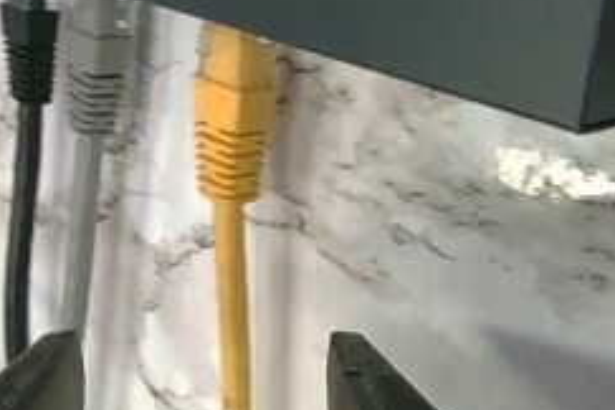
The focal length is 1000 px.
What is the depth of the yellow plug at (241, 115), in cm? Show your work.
Actual span ≈ 1.4 cm
Opposite edges: (196, 115), (274, 115)
Span in pixels = 274 - 196 = 78 px
Depth = focal length * actual span / span in pixels = 1000 * 1.4 / 78 = 17.9 cm
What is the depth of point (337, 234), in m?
0.177
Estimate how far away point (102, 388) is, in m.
0.255
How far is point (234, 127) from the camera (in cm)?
16.9
